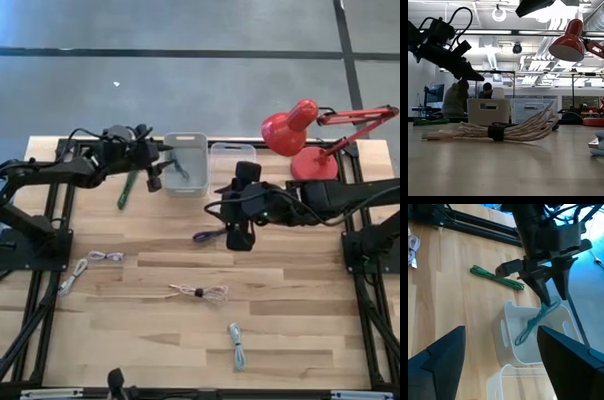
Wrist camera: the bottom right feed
<question>Measure the gap from the fingertips to the white bin at <533, 339>. Report lengths in cm. Just the number.</question>
<answer>38.0</answer>
